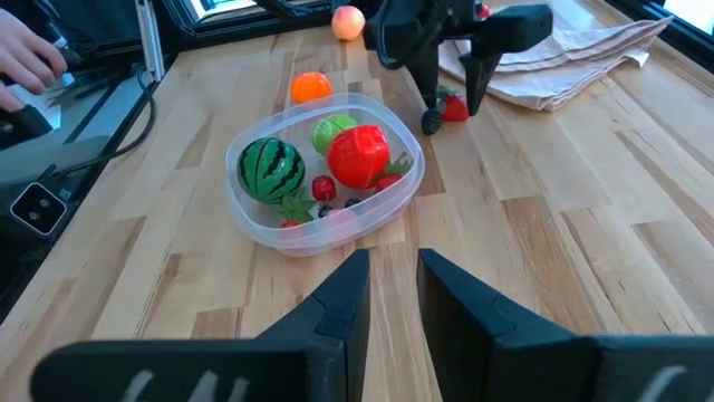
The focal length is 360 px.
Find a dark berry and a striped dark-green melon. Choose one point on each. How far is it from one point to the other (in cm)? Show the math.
Dark berry: pixel (432, 115), depth: about 38.4 cm
Striped dark-green melon: pixel (271, 165), depth: about 30.3 cm
Gap in the image plane: about 16.2 cm
Depth gap = 38.4 - 30.3 = 8.1 cm
Total distance = sqrt(gap in the image plane^2 + depth gap^2) = sqrt(16.2^2 + 8.1^2) = 18.1 cm
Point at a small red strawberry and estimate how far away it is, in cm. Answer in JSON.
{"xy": [324, 183], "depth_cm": 32.3}
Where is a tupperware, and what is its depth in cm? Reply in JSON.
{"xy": [308, 239], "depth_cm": 27.4}
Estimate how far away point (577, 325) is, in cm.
23.5
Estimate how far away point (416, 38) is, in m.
0.297
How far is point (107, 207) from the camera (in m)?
0.387
